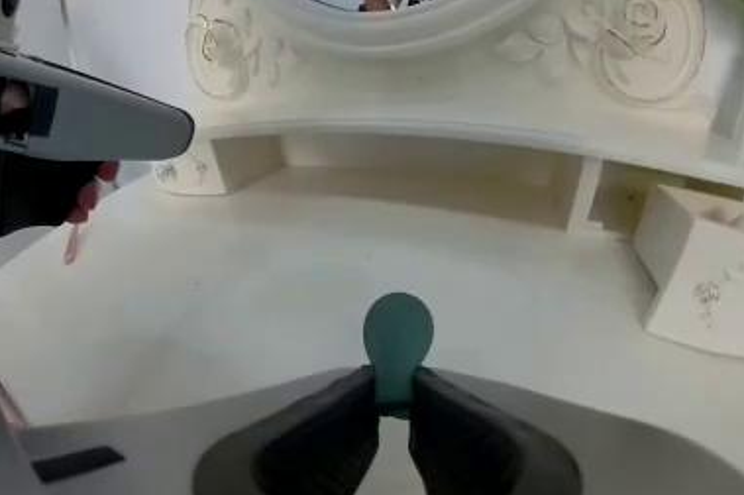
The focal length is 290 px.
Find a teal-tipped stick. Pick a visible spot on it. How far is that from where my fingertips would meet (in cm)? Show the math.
Where the fingertips would meet: at (380, 361), depth ≈ 10.7 cm
Teal-tipped stick: at (399, 332), depth ≈ 11.2 cm
Forward = object depth − fingertip depth = 11.2 − 10.7 = 0.5 cm
Right of the fingertips ≈ 0.7 cm
Down from the fingertips ≈ -1.0 cm
Distance = √(forward² + right² + down²) = √(0.5² + 0.7² + (-1.0)²) = 1.3 cm
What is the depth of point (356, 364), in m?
0.151
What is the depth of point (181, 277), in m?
0.218
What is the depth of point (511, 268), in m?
0.211
